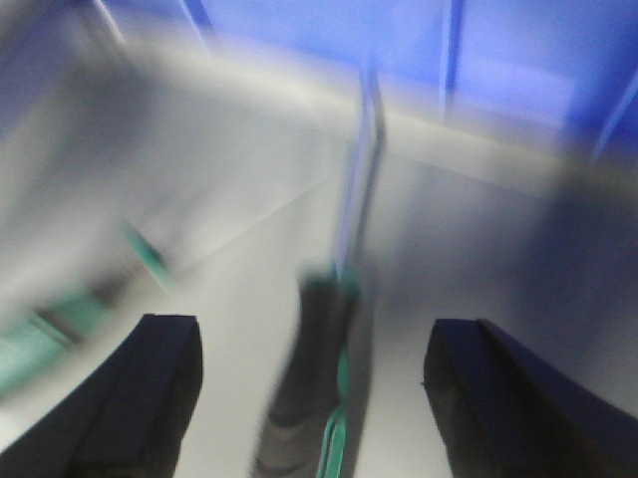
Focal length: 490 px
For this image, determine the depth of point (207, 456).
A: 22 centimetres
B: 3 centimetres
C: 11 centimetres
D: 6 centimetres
A: 22 centimetres

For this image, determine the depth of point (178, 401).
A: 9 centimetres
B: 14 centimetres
A: 9 centimetres

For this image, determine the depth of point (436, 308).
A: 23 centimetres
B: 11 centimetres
A: 23 centimetres

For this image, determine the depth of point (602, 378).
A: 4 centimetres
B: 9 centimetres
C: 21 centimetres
C: 21 centimetres

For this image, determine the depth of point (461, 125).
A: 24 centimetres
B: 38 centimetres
A: 24 centimetres

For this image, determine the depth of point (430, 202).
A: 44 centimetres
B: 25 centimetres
B: 25 centimetres

